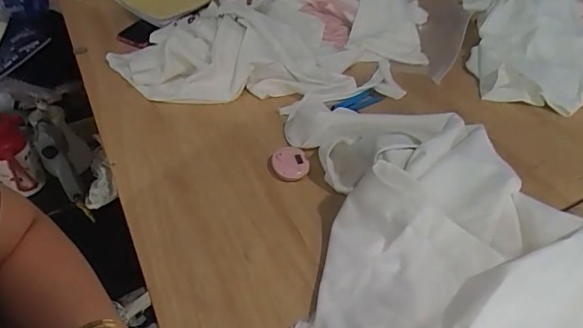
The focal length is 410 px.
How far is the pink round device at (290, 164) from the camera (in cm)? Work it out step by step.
Edges: (270, 163), (309, 163)
True size ≈ 5.5 cm
Apparent size = 309 - 270 = 39 px
Depth = focal length * true size / apparent size = 410 * 5.5 / 39 = 57.8 cm
